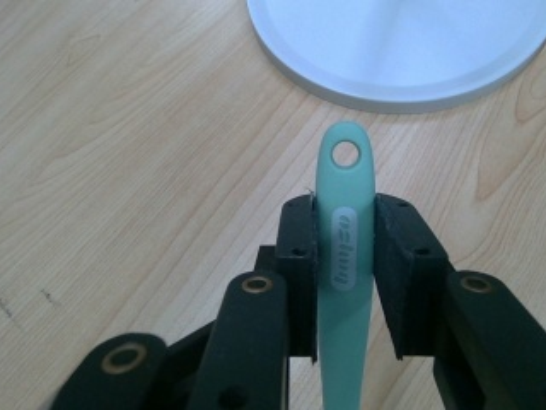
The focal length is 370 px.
Let me know the depth of the mint-green utensil handle at (347, 257).
1: 0.105m 2: 0.061m 3: 0.312m 4: 0.181m
1
What's the length of the vector from the mint-green utensil handle at (347, 257) to the spot at (48, 64)?
1: 0.178m 2: 0.281m
2
depth of the spot at (285, 226)
1: 0.050m 2: 0.091m 3: 0.027m
2
